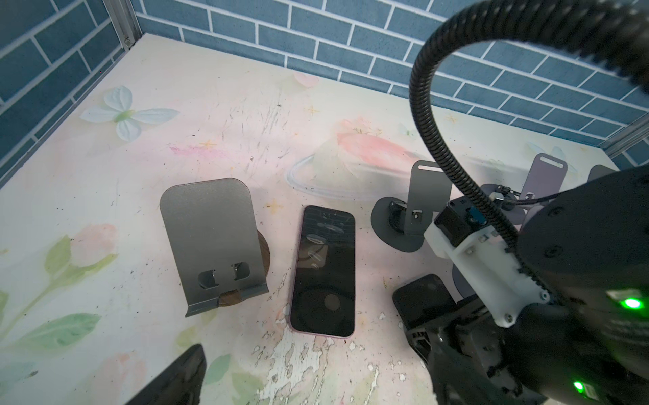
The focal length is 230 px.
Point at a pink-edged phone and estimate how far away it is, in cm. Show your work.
Pixel: (323, 269)
Endpoints: (319, 334), (336, 210)
Size in the image = √((336 - 319)² + (334 - 210)²) = 125 px
Real size ≈ 14.6 cm
Distance from the camera = focal length × real size / size in the image = 230 × 14.6 / 125 = 26.9 cm
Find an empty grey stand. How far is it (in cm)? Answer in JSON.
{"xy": [211, 242], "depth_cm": 19.4}
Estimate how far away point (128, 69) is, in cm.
38.5
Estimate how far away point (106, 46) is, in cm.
43.8
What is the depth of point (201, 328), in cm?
22.3
